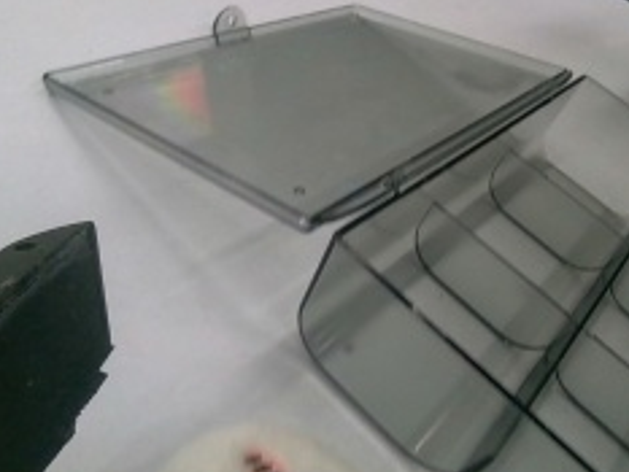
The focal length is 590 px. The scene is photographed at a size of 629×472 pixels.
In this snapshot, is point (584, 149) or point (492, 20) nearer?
point (584, 149)

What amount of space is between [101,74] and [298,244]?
0.330 feet

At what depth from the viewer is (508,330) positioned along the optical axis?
19.8 cm

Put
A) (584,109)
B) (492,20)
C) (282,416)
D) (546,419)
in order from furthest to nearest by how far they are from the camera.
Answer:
1. (492,20)
2. (584,109)
3. (546,419)
4. (282,416)

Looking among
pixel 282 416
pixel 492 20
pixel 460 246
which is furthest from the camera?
pixel 492 20

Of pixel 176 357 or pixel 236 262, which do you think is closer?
pixel 176 357

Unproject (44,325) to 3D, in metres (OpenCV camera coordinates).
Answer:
(-0.032, 0.011, 0.070)

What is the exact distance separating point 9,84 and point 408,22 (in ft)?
0.731

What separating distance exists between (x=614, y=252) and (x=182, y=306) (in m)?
0.184

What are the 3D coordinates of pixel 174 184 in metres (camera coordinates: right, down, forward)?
(-0.046, -0.017, 0.196)

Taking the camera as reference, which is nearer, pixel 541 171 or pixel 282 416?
pixel 282 416

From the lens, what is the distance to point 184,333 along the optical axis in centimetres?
16.1

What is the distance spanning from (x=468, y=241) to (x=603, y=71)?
24.7cm

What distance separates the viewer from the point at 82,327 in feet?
0.257

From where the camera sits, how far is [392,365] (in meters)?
0.145

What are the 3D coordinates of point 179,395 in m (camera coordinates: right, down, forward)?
(-0.034, 0.040, 0.149)

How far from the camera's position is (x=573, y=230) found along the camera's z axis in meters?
0.251

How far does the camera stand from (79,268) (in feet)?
0.256

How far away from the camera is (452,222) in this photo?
0.751ft

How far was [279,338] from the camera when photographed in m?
0.169

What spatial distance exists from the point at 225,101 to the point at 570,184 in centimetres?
16.7

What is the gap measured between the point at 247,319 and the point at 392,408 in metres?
0.048

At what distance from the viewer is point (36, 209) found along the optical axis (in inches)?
6.78
